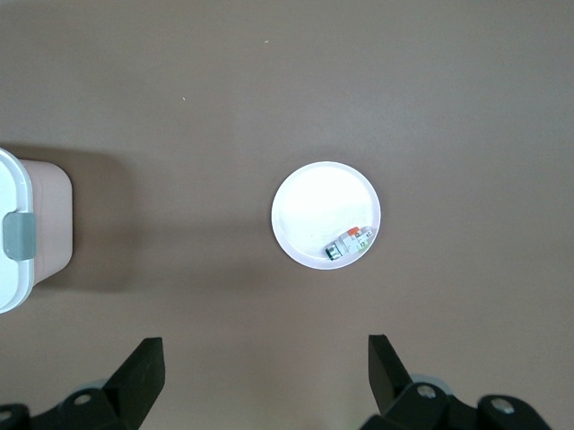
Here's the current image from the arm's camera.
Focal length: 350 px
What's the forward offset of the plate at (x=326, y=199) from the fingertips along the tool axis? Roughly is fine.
about 441 mm
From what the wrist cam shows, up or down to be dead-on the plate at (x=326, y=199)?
up
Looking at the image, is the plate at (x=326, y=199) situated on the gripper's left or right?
right
